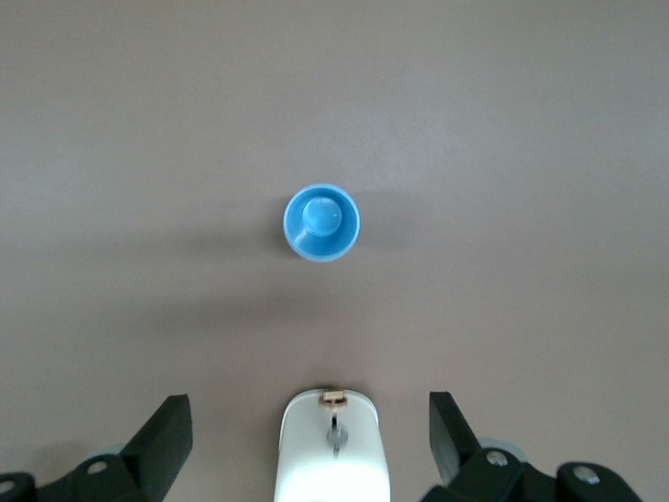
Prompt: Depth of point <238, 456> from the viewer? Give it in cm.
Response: 59.1 cm.

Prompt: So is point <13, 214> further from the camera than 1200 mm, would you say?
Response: No.

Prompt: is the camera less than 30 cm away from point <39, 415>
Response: No.

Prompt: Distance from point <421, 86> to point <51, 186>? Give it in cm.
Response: 49.8 cm.

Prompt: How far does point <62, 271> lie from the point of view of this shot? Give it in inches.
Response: 21.5 in.

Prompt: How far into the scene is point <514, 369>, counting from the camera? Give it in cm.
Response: 57.5 cm.

